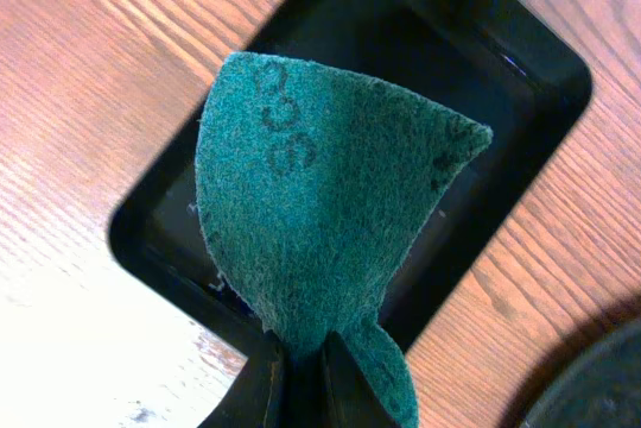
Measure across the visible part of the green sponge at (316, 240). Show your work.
Real size ≈ 6.3 cm
Endpoints: (288, 351), (360, 74)
Apparent size = √((360 − 288)² + (351 − 74)²) = 286 px
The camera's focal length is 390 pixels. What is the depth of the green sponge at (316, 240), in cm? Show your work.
Distance = focal length × real size ÷ apparent size = 390 × 6.3 ÷ 286 = 8.6 cm
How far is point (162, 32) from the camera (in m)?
0.25
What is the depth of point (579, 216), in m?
0.28
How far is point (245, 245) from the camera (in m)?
0.09
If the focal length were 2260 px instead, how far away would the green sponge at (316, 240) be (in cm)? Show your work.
Distance = focal length × real size ÷ apparent size = 2260 × 6.3 ÷ 286 = 49.8 cm
